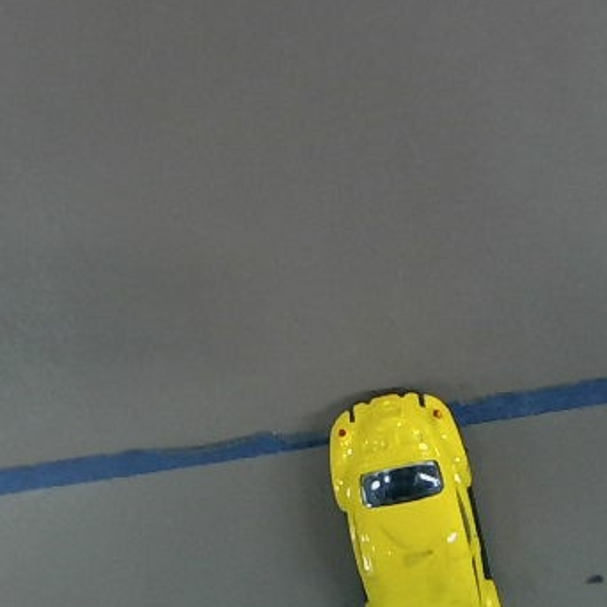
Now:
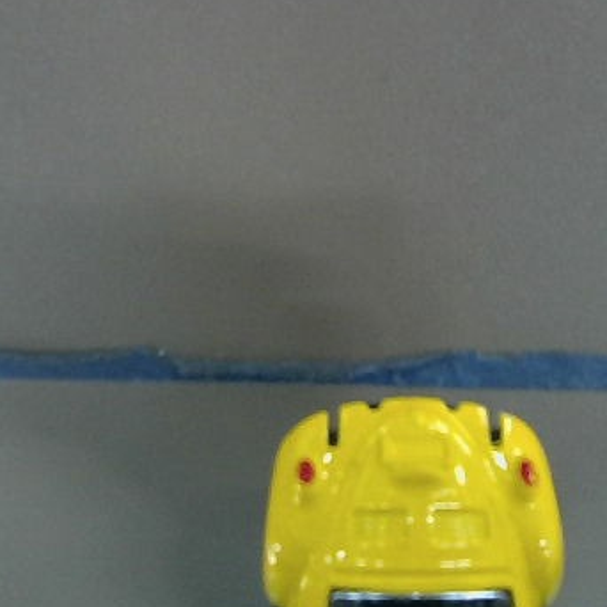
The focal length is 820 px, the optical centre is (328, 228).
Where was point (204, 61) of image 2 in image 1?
[279, 258]
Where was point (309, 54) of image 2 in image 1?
[332, 245]
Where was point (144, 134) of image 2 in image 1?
[251, 302]
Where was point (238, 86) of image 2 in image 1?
[298, 268]
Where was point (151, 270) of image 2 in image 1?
[262, 382]
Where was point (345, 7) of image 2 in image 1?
[347, 219]
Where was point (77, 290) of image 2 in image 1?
[221, 402]
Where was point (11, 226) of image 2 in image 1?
[181, 369]
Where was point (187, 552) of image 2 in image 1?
[305, 578]
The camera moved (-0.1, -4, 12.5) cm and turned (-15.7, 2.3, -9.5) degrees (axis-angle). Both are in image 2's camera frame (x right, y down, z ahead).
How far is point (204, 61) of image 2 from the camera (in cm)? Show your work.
Match in image 1: (279, 258)
Lens distortion: small
Corrected for the turn = (279, 258) rotated by (15.7, -2.3, 9.5) degrees = (259, 19)
Parallax in x = 259 - 204 = 55 px
Pixels from centre = 259 - 328 = -69 px
Depth = (focal length · move right - pixels from centre · move ahead) / parallax = (820 · (-0.1) - (-69) · 12.5) / 55 = (-82 - (-862.5)) / 55 = 780.5 / 55 = 14.2 cm
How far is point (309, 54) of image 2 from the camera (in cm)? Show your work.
Match in image 1: (332, 245)
Lens distortion: small
Corrected for the turn = (332, 245) rotated by (15.7, -2.3, 9.5) degrees = (315, 14)
Parallax in y = 14 - 54 = -40 px
Pixels from centre = 14 - 228 = -214 px
Depth = (focal length · move down - pixels from centre · move ahead) / parallax = (820 · (-4) - (-214) · 12.5) / (-40) = (-3280 - (-2675)) / (-40) = -605 / (-40) = 15.1 cm
